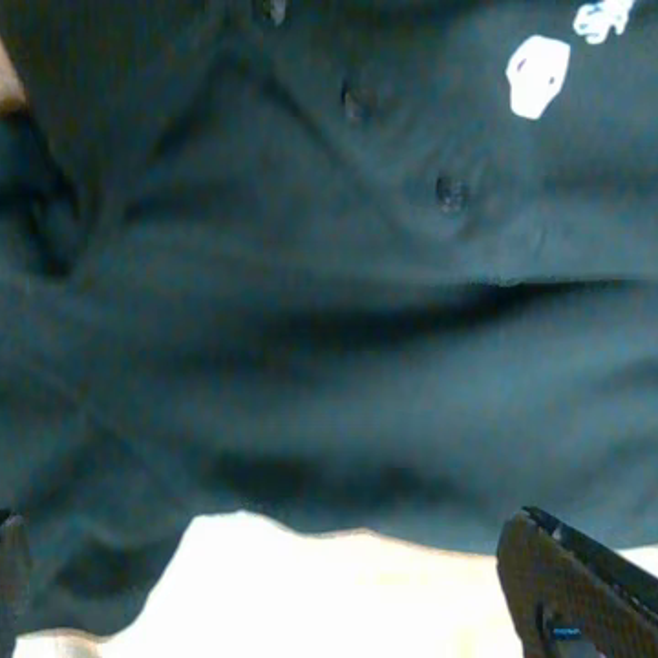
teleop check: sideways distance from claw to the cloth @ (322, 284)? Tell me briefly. Best guess: 0.021 m to the right.
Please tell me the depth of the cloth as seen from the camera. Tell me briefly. Looks like 0.213 m.
